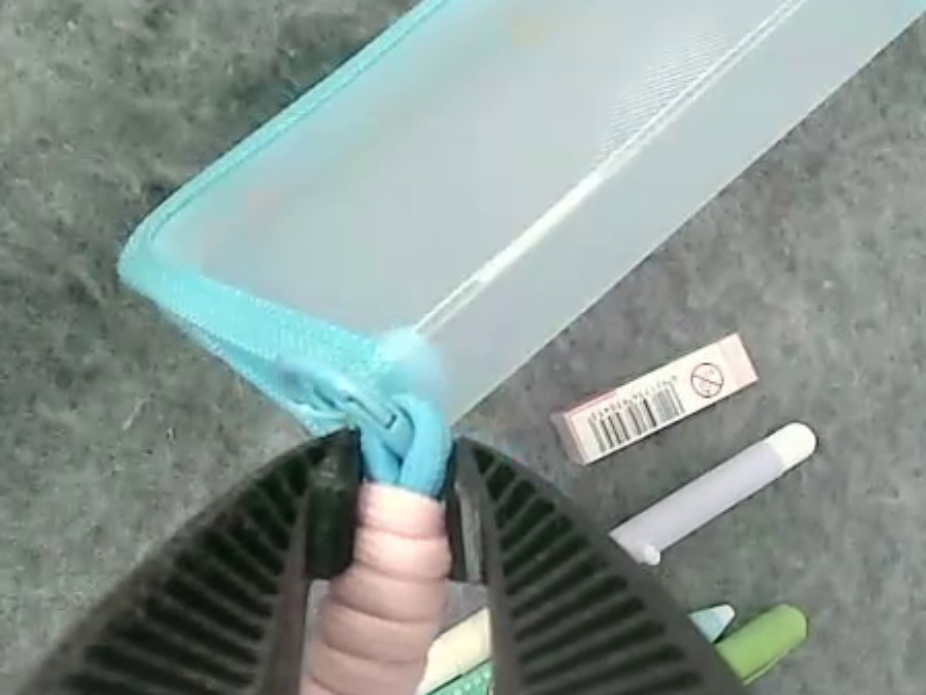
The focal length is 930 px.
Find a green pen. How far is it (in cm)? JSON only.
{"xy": [759, 640], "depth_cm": 27.5}
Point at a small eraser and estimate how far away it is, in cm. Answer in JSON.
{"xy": [656, 401], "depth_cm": 26.6}
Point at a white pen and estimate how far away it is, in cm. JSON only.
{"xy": [714, 493], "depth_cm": 27.4}
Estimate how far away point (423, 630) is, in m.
0.129
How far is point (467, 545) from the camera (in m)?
0.123
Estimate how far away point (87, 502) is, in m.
0.244
